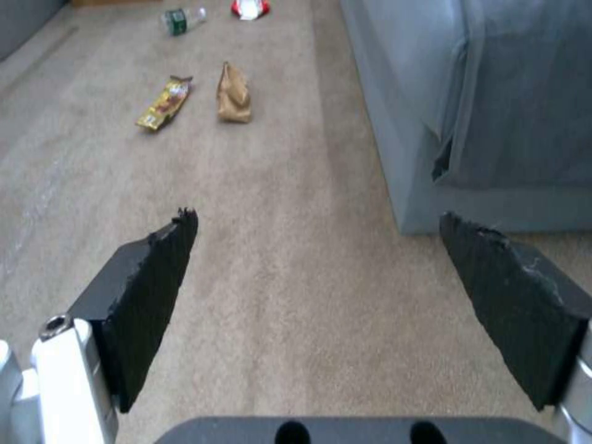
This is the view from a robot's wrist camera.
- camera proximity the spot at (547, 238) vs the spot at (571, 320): the spot at (571, 320)
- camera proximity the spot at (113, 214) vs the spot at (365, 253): the spot at (365, 253)
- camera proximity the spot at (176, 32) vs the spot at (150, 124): the spot at (150, 124)
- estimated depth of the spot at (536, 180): 15.5 inches
